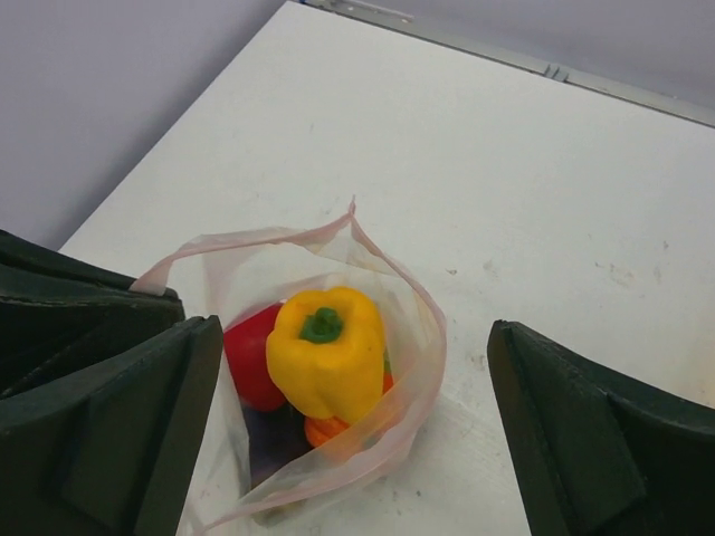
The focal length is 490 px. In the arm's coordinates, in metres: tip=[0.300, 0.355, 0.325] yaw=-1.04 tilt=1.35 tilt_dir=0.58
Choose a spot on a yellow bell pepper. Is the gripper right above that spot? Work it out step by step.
Yellow bell pepper: pixel (325, 348)
Going straight down, the gripper lands at: (432, 448)
Offset right in the picture ≈ -0.045 m
Offset up in the picture ≈ 0.034 m
Picture right, in the arm's axes = (cos(yaw), sin(yaw)) = (cos(-1.04), sin(-1.04)) = (0.506, -0.862)
Picture up, in the arm's axes = (-sin(yaw), cos(yaw)) = (0.862, 0.506)
Move = offset right · picture right + offset up · picture up = -0.045 · (0.506, -0.862) + 0.034 · (0.862, 0.506) = (0.007, 0.056) m
Goal = tip + move = (0.300, 0.355) + (0.007, 0.056) = (0.307, 0.411) m
Distance to move = √(0.007² + 0.056²) = 0.056 m
Lined up (within 0.02 m)? 0.056 ≥ 0.02, so no
